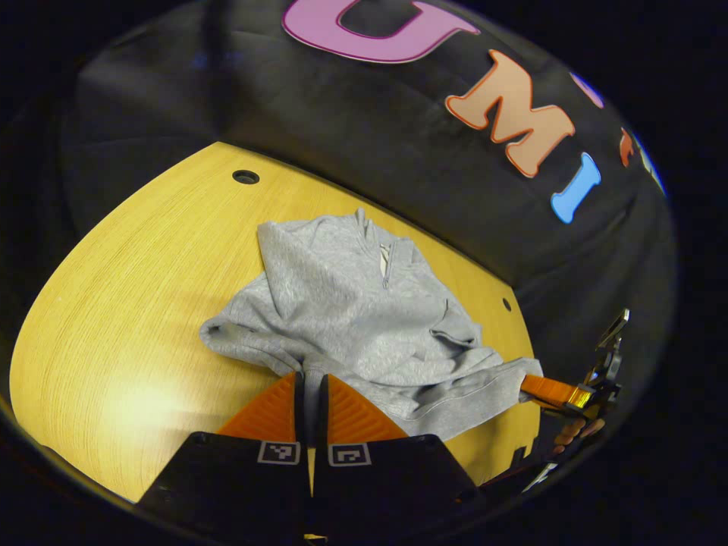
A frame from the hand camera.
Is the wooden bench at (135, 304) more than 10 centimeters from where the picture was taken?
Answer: yep
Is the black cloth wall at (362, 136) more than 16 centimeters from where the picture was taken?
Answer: yep
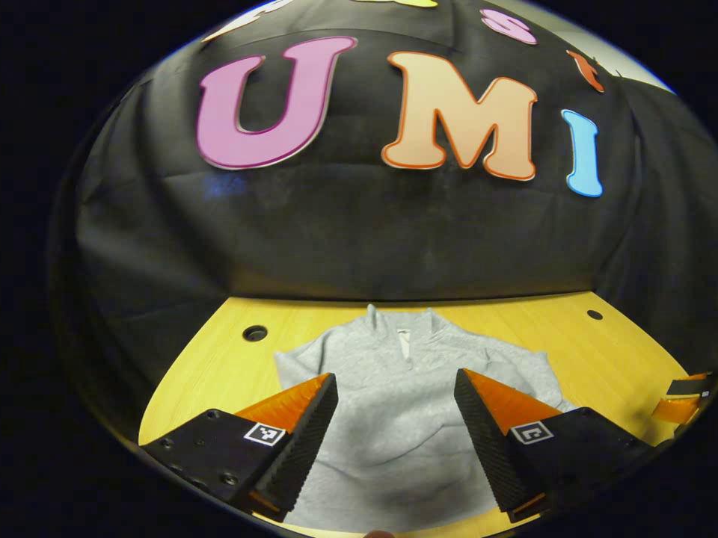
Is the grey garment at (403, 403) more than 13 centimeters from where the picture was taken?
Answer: yep
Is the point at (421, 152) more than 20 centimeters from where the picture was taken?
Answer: yep
